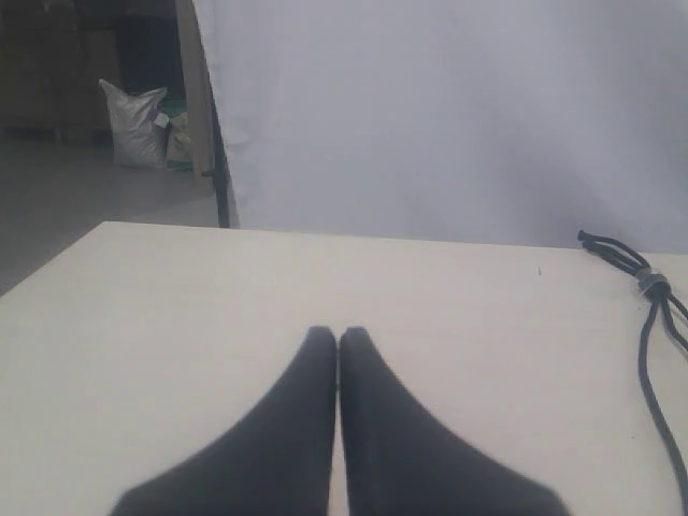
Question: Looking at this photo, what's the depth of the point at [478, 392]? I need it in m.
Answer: Roughly 0.421 m.

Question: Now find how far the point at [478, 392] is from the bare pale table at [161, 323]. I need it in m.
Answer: Looks like 0.292 m.

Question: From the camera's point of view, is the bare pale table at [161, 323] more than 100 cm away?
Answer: No

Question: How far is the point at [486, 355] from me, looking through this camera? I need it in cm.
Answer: That's 47.1 cm.

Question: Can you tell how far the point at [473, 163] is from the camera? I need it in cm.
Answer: It's 78.6 cm away.

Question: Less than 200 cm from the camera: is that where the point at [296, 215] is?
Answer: Yes

